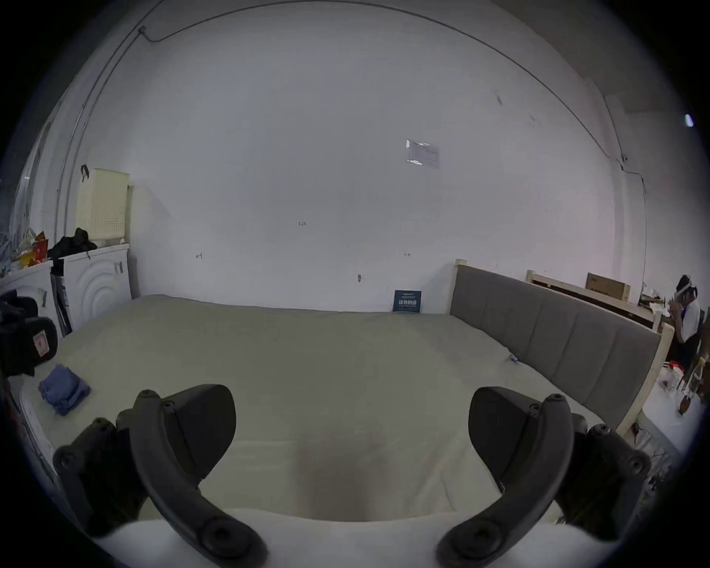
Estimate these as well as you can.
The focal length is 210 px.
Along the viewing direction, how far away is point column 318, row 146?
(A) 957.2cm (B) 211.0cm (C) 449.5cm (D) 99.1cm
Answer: D
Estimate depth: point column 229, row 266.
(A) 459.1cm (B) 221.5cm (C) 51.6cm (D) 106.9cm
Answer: D
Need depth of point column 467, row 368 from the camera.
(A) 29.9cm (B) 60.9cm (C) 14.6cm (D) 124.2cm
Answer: B
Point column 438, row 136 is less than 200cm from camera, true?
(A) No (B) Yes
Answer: B
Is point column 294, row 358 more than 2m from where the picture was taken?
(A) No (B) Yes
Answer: A
